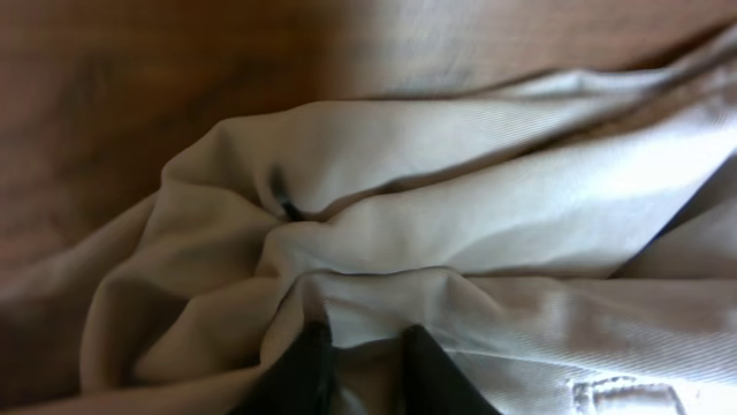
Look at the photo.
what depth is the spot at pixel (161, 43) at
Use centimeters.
Approximately 8.5 cm.
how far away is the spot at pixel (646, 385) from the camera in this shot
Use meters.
It's about 0.096 m away.
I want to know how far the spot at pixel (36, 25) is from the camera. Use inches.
Roughly 3.2 in.
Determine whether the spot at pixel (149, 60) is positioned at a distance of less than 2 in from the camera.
No
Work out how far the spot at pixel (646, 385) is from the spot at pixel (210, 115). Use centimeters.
roughly 13.1 cm
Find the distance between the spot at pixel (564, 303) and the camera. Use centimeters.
The spot at pixel (564, 303) sits about 9.4 cm away.
